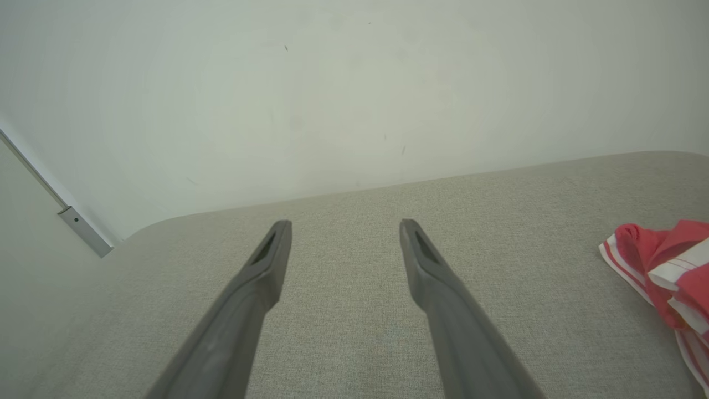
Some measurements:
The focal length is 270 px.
**Question:** Am I right that the surface at [480, 80] is closer to the camera than the surface at [402, 296], or not?
Options: Yes | No
**Answer:** No

**Question:** Say which is nearer to the lens: the surface at [542, 157] or the surface at [349, 291].
Options: the surface at [542, 157] | the surface at [349, 291]
**Answer:** the surface at [349, 291]

**Question:** From where this photo was taken, how far away is the surface at [258, 174]?
Options: 66 cm | 14 cm | 40 cm | 24 cm
**Answer:** 66 cm

**Question:** the depth at the surface at [325, 131]?
Options: 28 cm | 57 cm
**Answer:** 57 cm

**Question:** Work out how far the surface at [430, 265] is from the camera's viewpoint.
Options: 33 cm | 13 cm | 8 cm | 21 cm
**Answer:** 8 cm

**Question:** What is the direct line distance between the surface at [325, 131] and the surface at [430, 265]?
Options: 51 cm | 325 cm | 176 cm | 95 cm
**Answer:** 51 cm

